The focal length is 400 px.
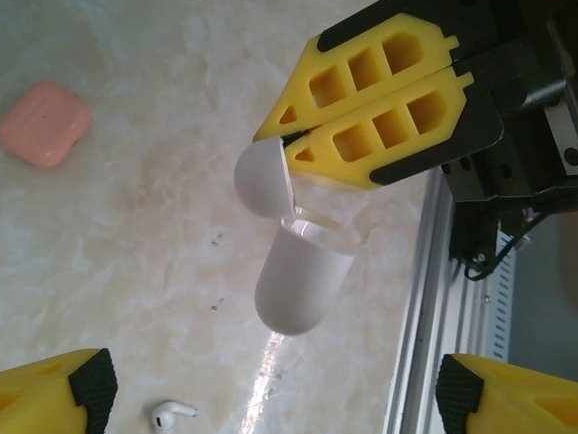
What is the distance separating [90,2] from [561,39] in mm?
343

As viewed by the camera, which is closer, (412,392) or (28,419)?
(28,419)

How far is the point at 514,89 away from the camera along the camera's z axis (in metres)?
0.113

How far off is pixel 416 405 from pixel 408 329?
74 millimetres

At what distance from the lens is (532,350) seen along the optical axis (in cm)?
50.4

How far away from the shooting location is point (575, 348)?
1.804 feet

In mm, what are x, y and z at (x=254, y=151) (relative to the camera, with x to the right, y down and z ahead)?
(-9, -17, 101)

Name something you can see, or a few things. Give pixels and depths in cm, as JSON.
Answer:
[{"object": "coral-pink case", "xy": [43, 123], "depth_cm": 26.3}, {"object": "open white charging case", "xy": [300, 279], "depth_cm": 9.9}]

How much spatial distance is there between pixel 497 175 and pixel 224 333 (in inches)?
9.19

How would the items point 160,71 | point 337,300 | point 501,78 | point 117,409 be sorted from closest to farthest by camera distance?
point 501,78 → point 117,409 → point 160,71 → point 337,300

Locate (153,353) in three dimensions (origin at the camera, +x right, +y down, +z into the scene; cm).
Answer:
(-10.0, 10.0, 28.2)

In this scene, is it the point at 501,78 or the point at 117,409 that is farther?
the point at 117,409

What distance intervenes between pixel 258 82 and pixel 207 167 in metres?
0.109

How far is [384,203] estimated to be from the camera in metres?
0.434

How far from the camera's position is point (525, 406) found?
0.064 meters

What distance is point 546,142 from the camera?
5.40 inches

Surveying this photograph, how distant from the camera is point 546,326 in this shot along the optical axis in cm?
53.0

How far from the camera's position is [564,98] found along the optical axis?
0.121 meters
